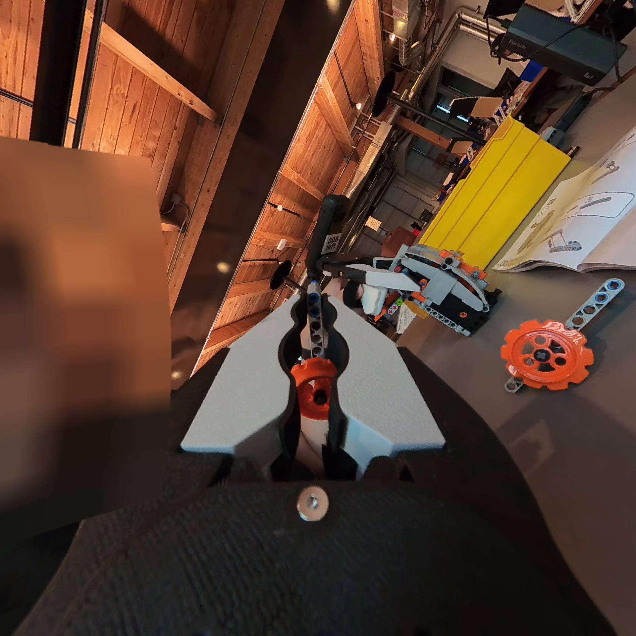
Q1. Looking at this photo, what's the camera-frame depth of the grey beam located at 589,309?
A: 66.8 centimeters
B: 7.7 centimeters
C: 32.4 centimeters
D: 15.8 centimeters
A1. D

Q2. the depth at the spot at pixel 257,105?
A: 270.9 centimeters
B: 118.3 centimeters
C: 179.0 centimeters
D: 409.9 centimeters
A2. A

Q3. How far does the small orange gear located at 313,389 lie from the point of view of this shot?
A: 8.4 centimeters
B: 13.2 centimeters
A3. B

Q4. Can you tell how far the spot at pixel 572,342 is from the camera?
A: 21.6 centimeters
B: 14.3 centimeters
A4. B

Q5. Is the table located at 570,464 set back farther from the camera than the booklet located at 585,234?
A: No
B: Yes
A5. A

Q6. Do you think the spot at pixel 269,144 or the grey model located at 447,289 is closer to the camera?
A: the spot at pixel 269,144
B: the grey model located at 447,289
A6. B

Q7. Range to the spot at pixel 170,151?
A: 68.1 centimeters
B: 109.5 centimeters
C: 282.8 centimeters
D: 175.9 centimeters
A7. C

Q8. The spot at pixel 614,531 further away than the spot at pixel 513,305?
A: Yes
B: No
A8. B

